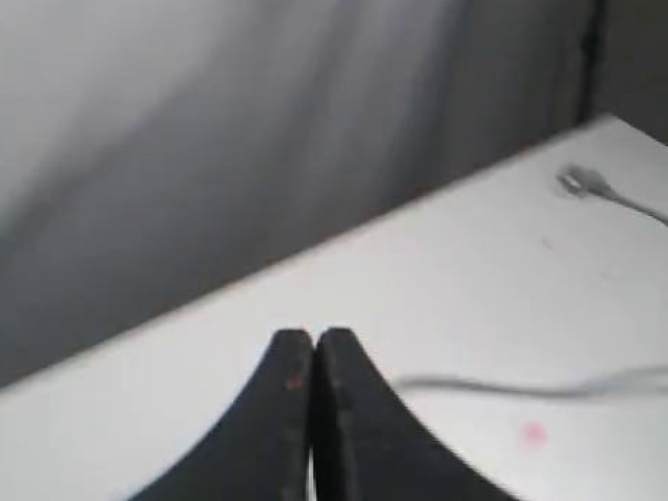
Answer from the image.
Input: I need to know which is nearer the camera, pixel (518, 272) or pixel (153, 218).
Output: Pixel (518, 272)
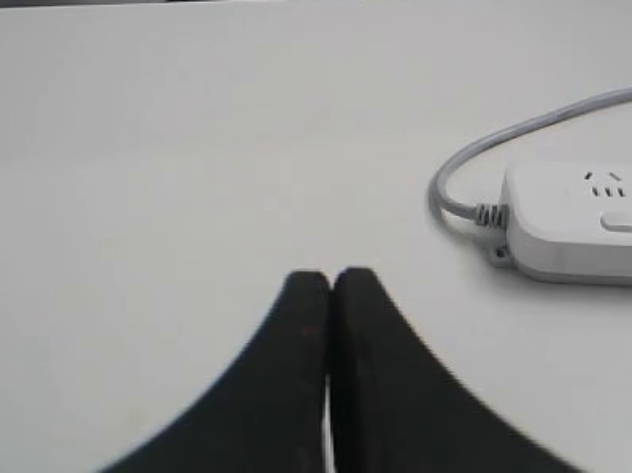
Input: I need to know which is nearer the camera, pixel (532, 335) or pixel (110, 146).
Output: Pixel (532, 335)
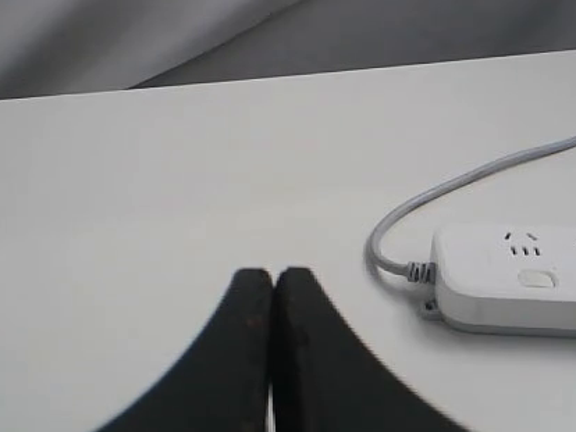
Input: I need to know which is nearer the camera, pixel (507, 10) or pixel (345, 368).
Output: Pixel (345, 368)
